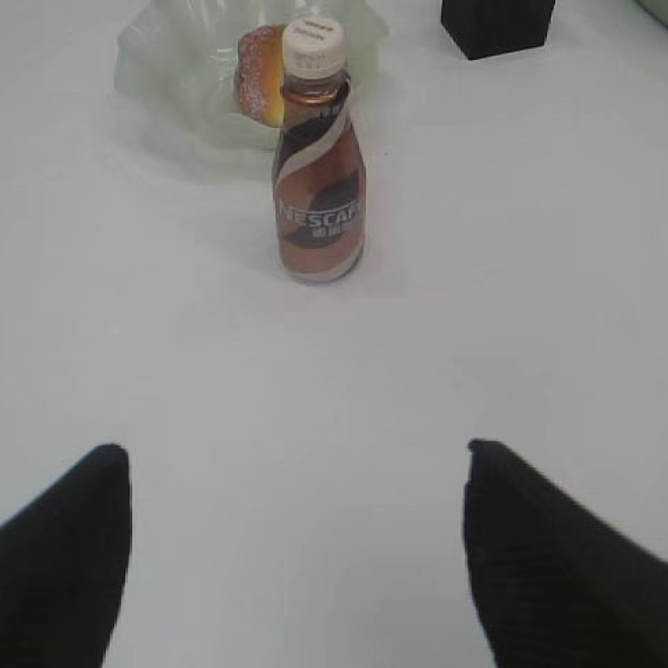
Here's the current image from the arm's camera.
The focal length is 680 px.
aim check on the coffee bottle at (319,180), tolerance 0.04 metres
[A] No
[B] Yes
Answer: B
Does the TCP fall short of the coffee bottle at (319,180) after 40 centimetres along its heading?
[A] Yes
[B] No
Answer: B
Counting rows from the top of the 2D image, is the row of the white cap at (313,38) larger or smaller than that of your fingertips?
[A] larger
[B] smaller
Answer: B
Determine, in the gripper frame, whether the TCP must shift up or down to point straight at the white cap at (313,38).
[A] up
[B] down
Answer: A
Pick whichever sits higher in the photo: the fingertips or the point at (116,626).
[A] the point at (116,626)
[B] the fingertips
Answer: B
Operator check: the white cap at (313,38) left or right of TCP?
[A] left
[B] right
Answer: B
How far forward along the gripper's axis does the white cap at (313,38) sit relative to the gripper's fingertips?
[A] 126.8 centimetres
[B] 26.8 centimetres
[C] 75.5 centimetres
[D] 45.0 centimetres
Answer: B
